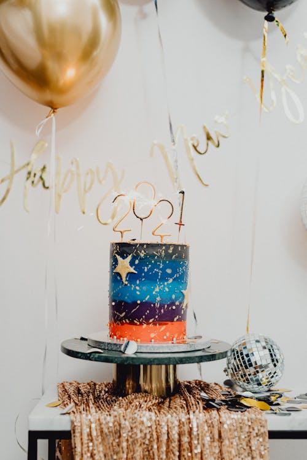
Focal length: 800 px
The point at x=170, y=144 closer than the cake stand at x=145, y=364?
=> no
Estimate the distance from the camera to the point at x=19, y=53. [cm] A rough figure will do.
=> Estimated at 145 centimeters.
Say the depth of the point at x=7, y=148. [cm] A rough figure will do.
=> Approximately 163 centimeters.
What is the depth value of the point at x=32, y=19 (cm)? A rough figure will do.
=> Estimated at 144 centimeters.
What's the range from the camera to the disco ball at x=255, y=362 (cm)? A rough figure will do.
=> Maybe 143 centimeters.
